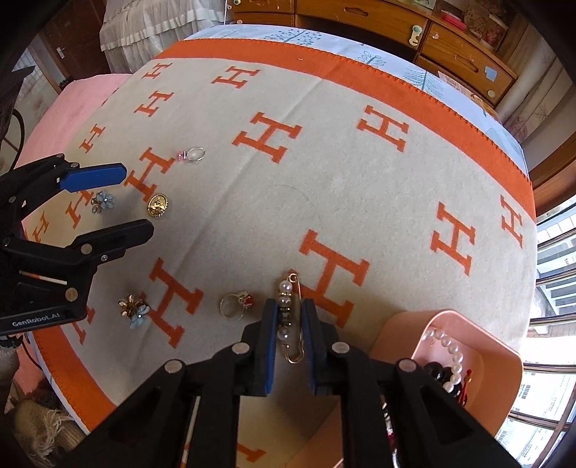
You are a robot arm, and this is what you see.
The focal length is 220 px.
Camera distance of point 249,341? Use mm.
86 millimetres
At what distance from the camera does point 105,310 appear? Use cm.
12.8 centimetres
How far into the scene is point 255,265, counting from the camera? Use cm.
13.6 centimetres
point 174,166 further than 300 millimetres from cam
no
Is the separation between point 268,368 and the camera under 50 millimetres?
no
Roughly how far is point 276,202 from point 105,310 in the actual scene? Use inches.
6.5 inches
